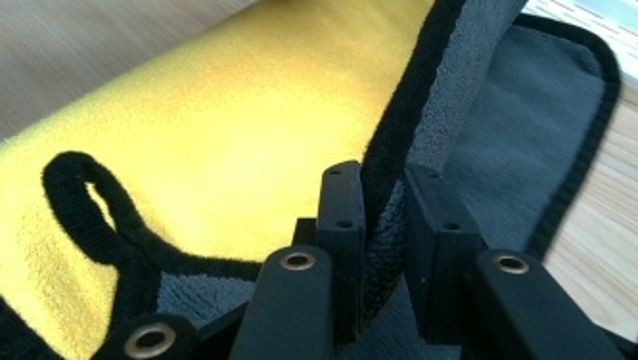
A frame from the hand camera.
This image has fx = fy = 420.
Question: So how far is the point at (378, 182) from the point at (215, 54)?
a. 61 mm
b. 134 mm
c. 13 mm
d. 28 mm
Answer: b

Question: Which is nearer in depth, the towel seen at (458, 77) or the point at (215, 54)?
a. the towel seen at (458, 77)
b. the point at (215, 54)
Answer: a

Question: What's the depth of the point at (89, 175) in this frame?
a. 275 mm
b. 156 mm
Answer: b

